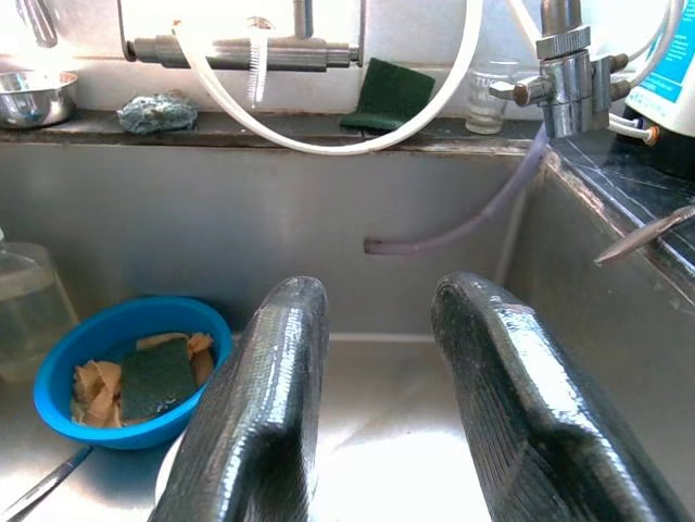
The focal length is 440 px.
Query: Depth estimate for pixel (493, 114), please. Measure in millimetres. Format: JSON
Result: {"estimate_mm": 366}
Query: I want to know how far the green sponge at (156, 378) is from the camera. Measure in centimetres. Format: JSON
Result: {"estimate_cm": 39.4}
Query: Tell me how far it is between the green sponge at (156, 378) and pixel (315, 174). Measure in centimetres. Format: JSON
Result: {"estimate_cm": 23.7}
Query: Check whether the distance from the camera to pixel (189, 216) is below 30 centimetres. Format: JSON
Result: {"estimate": false}
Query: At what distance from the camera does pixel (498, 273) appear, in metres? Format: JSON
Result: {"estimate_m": 0.422}
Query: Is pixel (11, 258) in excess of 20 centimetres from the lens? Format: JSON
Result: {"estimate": true}
